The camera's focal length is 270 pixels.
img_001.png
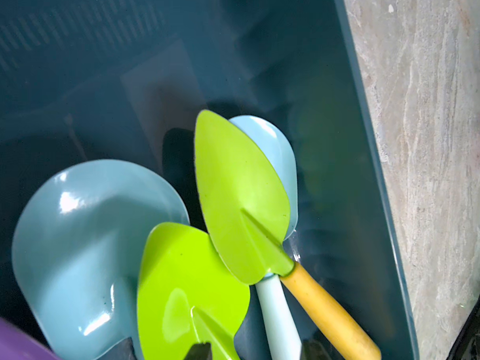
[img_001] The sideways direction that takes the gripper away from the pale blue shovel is right.
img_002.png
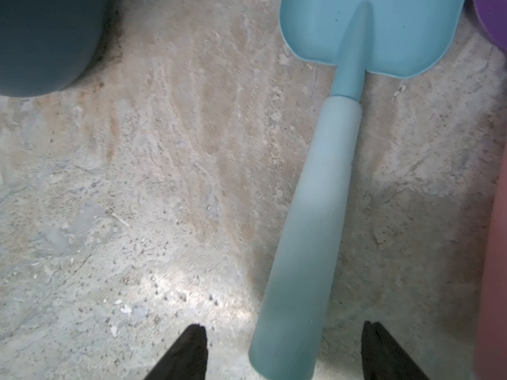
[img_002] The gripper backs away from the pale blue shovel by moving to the left.
